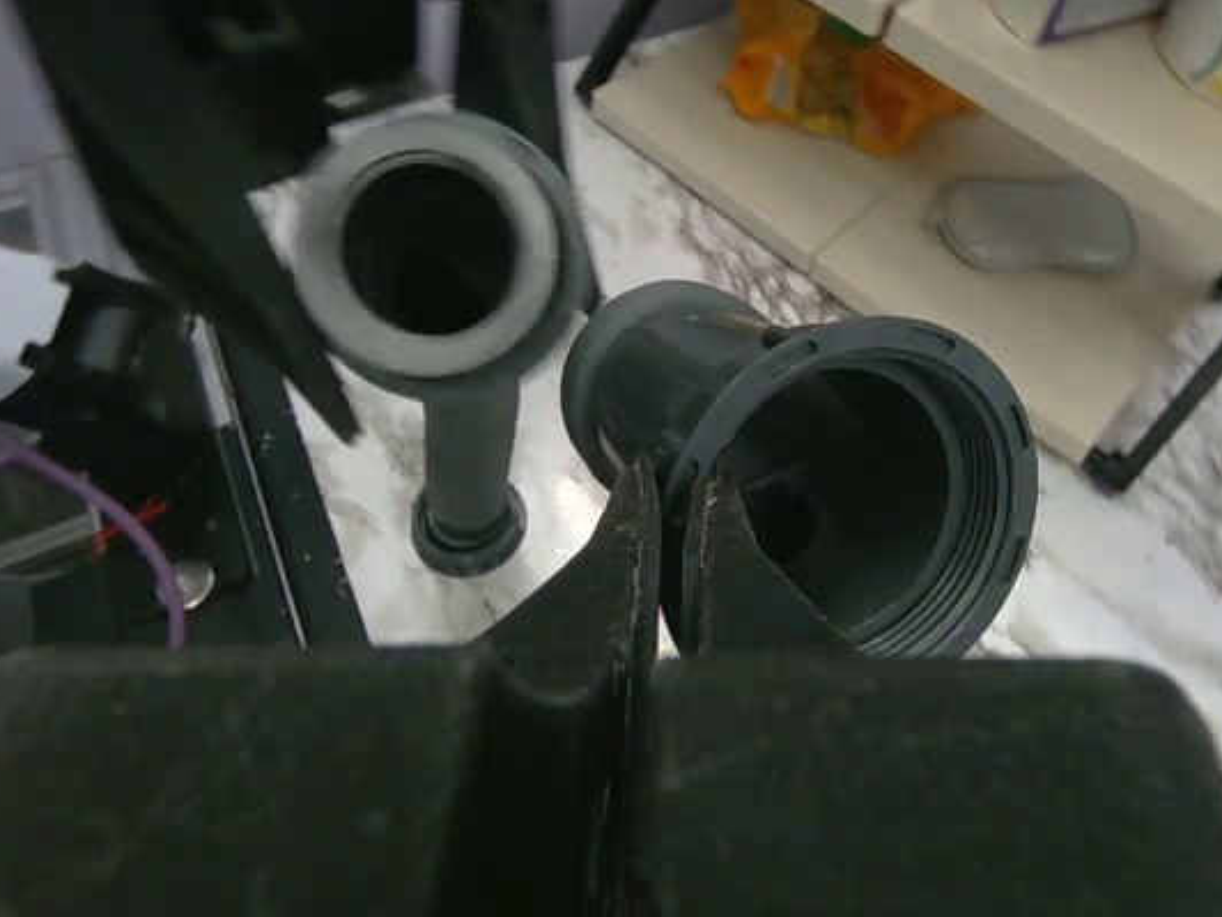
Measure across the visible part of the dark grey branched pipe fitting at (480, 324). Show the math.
True span ≈ 5.7 cm
Endpoints: (365, 378), (587, 276)
Span in the image = √((587 - 365)² + (378 - 276)²) = 244 px
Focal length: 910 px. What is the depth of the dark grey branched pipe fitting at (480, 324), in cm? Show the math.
Depth = focal length · true span / span in the image = 910 · 5.7 / 244 = 21.3 cm
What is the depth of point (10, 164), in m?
0.658
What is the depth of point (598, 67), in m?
0.732
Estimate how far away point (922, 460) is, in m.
0.165
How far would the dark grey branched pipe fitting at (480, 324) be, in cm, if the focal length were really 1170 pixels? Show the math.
Depth = focal length · true span / span in the image = 1170 · 5.7 / 244 = 27.3 cm
